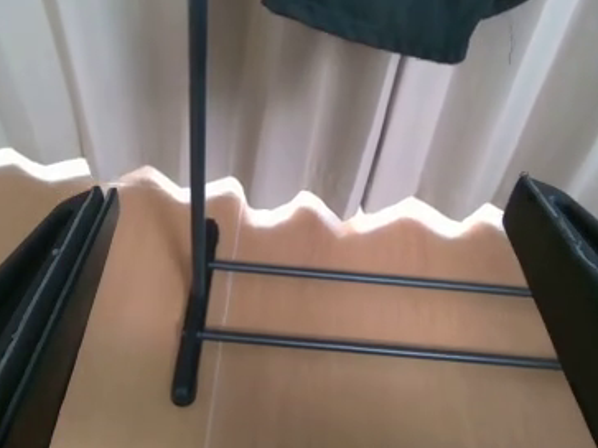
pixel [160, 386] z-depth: 890 millimetres
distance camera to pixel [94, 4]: 892 millimetres
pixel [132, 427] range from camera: 839 millimetres
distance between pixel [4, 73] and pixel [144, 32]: 307 millimetres
